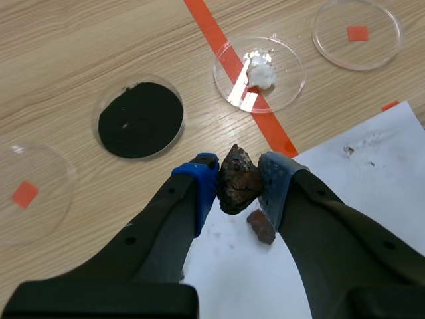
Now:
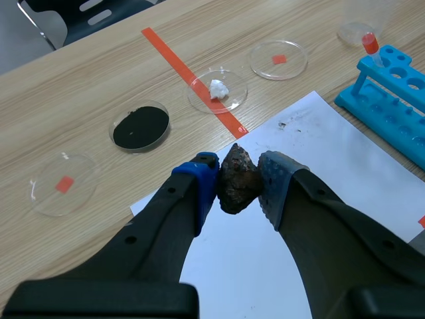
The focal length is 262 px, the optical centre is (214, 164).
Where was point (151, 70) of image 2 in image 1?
[161, 18]
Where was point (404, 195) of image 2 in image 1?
out of view
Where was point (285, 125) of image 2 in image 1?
[353, 151]
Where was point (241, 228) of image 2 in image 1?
[271, 308]
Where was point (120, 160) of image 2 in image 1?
[107, 168]
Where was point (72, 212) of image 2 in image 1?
[34, 241]
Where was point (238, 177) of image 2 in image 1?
moved
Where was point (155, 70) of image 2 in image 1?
[168, 19]
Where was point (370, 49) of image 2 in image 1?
out of view
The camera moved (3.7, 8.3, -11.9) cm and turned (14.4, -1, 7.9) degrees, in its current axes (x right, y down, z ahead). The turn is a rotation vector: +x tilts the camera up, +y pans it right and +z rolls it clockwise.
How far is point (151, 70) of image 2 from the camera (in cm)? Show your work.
Match in image 1: (161, 18)
Lens distortion: small
Corrected for the turn = (161, 18) rotated by (-14.4, 1, -7.9) degrees = (157, 103)
Shift in y = 103 − 70 = 33 px
Pixels from centre = 103 − 164 = -61 px
Depth = (focal length × move down − pixels from centre × move ahead) / shift = (262 × 8.3 − (-61) × (-11.9)) / 33 = (2174.6 − 725.9) / 33 = 1448.7 / 33 = 43.9 cm
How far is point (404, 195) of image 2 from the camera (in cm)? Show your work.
Match in image 1: out of view, so can't triangulate
Estimated depth ≈ 29.0 cm
